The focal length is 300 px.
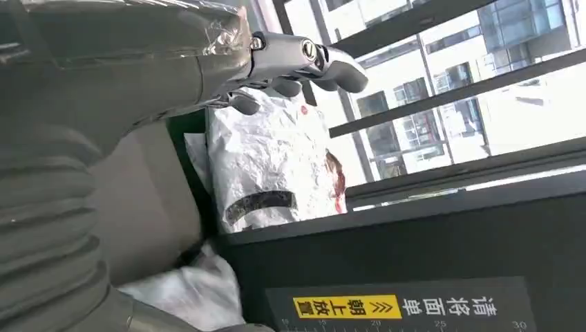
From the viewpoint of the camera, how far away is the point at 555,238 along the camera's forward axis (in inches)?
7.23

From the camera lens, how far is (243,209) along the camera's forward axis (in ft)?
1.223

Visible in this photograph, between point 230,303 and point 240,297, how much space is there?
1.8cm

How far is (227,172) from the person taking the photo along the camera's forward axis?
1.220 ft

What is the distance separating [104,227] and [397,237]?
24.8cm

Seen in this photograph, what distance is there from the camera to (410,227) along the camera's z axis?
0.220 m

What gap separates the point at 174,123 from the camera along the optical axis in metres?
0.365

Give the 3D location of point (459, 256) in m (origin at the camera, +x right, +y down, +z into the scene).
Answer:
(0.118, 0.063, 0.210)

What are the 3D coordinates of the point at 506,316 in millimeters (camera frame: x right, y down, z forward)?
(149, 103, 206)

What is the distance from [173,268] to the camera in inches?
12.33

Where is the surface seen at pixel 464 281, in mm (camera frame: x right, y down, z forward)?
(123, 81, 213)

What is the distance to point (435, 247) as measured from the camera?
216 mm

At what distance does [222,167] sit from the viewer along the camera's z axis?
0.372m

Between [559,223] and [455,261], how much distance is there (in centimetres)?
6.5

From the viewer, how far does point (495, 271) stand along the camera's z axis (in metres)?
0.202
